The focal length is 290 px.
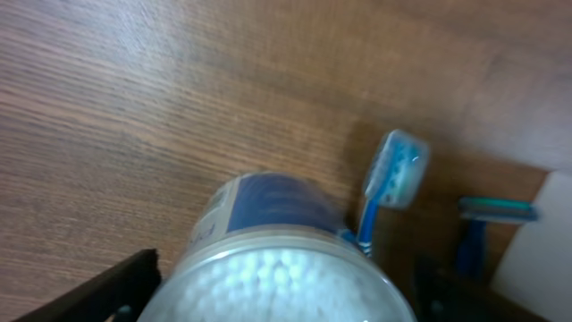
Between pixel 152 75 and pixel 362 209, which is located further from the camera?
pixel 362 209

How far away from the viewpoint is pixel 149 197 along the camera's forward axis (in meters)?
0.152

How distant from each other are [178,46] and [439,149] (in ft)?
0.477

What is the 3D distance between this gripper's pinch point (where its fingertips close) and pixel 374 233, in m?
0.088

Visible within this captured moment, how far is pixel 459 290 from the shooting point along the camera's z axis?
69mm

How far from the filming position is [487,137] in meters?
0.160

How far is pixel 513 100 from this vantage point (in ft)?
0.513

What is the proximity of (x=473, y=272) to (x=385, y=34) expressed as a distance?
0.473 feet

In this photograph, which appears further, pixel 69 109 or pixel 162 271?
pixel 162 271

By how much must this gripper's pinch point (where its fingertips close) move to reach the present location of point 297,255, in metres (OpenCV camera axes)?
(0.003, -0.012, -0.028)

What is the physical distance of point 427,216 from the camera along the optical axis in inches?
6.54

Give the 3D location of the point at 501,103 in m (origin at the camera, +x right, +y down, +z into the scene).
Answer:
(0.117, -0.032, 0.156)

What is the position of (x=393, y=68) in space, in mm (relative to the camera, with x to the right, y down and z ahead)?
(55, -48, 148)

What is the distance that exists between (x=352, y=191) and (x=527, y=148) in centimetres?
10.3

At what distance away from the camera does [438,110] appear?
0.506ft

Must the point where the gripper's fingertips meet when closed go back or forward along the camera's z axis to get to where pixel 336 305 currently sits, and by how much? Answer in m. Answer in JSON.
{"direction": "back", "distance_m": 0.026}

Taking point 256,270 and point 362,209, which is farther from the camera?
point 362,209

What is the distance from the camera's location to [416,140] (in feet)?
0.483

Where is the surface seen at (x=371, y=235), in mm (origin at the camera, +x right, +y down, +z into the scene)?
(48, 42, 166)

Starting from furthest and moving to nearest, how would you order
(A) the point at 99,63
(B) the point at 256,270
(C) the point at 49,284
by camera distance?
(C) the point at 49,284 > (A) the point at 99,63 > (B) the point at 256,270

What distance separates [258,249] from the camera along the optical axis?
67 millimetres

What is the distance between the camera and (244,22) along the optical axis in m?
0.138

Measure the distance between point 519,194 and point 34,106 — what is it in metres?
0.264

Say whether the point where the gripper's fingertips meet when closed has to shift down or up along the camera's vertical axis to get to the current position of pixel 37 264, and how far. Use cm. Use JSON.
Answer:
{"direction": "down", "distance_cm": 2.2}

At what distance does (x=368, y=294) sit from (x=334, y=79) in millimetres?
107

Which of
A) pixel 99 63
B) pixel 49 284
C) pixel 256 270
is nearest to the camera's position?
pixel 256 270

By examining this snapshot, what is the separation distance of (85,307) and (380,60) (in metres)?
0.149
